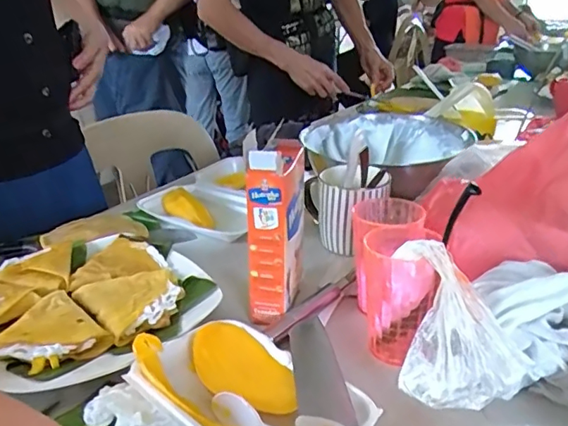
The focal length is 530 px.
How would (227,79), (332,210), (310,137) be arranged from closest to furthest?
(332,210) < (310,137) < (227,79)

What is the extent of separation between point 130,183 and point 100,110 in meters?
0.60

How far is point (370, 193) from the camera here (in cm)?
60.6

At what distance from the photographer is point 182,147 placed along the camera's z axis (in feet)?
4.25

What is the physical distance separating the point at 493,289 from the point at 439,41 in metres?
2.40

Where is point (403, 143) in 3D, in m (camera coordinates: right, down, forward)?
(0.195, -0.114, 0.881)

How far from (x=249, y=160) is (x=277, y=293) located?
0.436 ft

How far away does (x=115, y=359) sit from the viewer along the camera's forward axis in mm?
442

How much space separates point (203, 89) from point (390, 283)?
234.4cm

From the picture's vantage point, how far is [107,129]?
112.5 centimetres

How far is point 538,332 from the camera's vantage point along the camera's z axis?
0.39 m

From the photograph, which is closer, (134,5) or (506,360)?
(506,360)

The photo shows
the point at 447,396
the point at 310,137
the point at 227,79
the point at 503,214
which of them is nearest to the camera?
the point at 447,396

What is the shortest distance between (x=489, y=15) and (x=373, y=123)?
6.496ft

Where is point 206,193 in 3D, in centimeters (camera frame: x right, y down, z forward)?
(-11.3, -2.8, 77.8)

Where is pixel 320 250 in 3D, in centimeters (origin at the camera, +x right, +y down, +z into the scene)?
(4.5, 4.7, 67.1)

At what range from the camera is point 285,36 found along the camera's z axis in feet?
4.35

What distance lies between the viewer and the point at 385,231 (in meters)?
0.47

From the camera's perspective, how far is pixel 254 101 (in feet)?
4.68

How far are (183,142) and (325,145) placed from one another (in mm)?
523

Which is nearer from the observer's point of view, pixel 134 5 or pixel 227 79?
pixel 134 5

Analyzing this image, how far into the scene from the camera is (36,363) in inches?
17.02

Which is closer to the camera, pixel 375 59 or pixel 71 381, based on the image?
pixel 71 381
